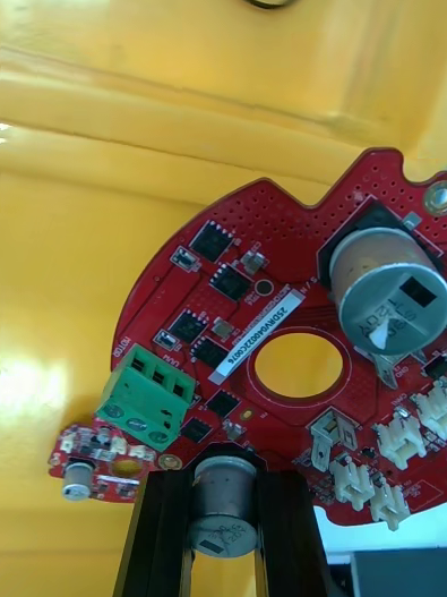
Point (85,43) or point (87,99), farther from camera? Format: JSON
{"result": "point (85,43)"}
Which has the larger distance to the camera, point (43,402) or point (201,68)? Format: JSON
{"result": "point (43,402)"}
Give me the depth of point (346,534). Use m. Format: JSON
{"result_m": 0.371}
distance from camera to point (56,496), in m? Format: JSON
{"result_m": 0.291}
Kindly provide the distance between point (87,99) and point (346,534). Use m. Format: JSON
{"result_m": 0.376}
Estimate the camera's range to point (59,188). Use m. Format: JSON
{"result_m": 0.204}
